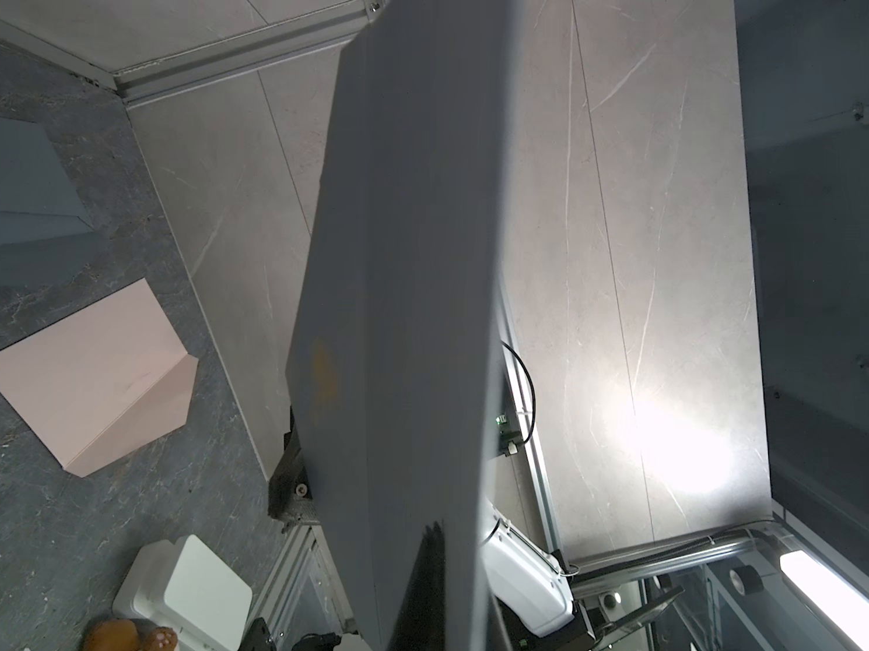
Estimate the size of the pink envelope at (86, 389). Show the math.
Physical size ≈ 20.5 cm
Edges: (26, 422), (179, 341)
Size in pixels = sqrt((179 - 26)^2 + (422 - 341)^2) = 173 px
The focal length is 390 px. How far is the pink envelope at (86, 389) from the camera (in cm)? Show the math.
Distance from the camera = focal length * physical size / size in pixels = 390 * 20.5 / 173 = 46.2 cm
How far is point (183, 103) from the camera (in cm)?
63.3
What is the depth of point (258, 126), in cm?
64.5
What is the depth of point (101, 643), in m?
0.350
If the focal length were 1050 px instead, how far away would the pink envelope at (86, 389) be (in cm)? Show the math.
Distance from the camera = focal length * physical size / size in pixels = 1050 * 20.5 / 173 = 124.4 cm
